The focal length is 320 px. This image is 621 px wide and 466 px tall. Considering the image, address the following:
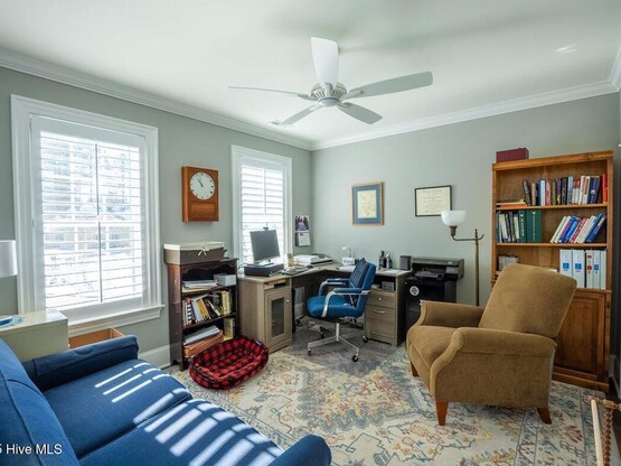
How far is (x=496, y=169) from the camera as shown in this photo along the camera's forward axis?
117 inches

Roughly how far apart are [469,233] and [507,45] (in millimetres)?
1901

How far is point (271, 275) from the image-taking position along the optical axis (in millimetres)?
3475

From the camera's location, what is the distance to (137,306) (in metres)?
2.93

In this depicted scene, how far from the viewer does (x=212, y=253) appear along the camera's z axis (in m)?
3.13

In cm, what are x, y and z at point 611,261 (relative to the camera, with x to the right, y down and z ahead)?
(240, 23, 245)

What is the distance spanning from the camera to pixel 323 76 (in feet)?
6.63

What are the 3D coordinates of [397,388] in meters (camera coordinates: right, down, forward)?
(0.71, 1.26, 2.56)

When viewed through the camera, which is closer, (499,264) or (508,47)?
(508,47)

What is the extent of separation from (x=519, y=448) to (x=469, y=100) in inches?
115

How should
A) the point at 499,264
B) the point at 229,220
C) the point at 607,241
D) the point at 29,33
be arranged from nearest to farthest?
the point at 29,33 → the point at 607,241 → the point at 499,264 → the point at 229,220

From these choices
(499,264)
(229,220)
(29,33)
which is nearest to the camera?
(29,33)

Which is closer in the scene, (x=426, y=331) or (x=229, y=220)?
(x=426, y=331)

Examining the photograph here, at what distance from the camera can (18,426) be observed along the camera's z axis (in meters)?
0.94

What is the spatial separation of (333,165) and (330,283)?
6.18 feet

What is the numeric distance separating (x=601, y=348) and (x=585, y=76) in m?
2.24

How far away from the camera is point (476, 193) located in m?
3.41

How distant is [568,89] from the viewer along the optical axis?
9.28 feet

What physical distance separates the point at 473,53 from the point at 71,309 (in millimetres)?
3616

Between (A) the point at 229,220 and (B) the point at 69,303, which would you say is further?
(A) the point at 229,220

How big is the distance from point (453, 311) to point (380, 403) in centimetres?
94

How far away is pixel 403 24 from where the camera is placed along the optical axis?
1.91m

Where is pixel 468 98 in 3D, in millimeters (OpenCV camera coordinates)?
(1552, -1324, 3052)
